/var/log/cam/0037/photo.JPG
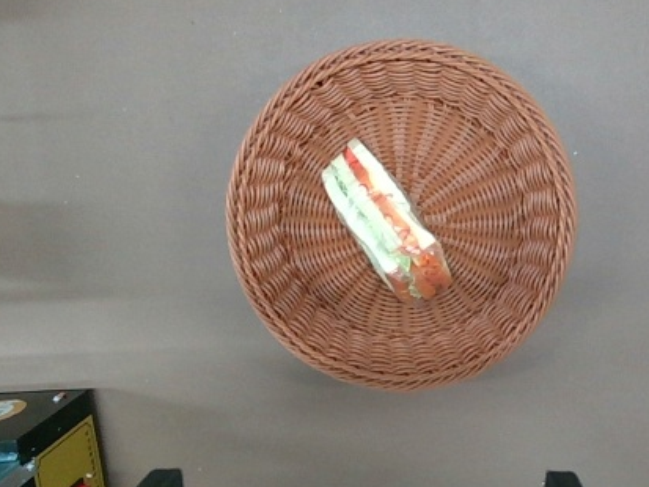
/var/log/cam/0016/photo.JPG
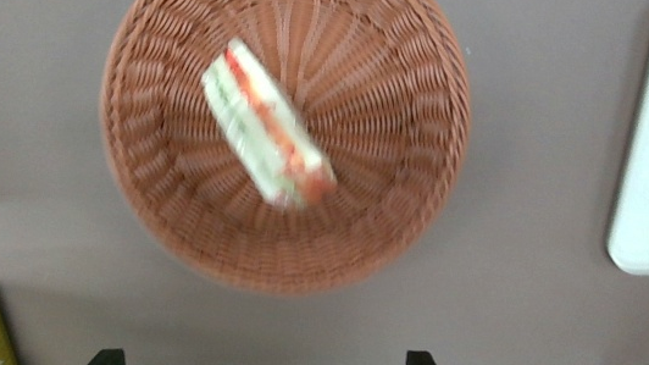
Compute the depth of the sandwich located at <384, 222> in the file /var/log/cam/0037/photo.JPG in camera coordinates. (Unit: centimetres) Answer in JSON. {"result_cm": 45.8}
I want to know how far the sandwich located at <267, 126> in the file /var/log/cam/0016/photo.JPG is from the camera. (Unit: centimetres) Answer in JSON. {"result_cm": 32.9}
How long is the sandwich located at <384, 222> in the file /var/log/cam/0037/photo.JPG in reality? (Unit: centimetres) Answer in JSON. {"result_cm": 14.2}
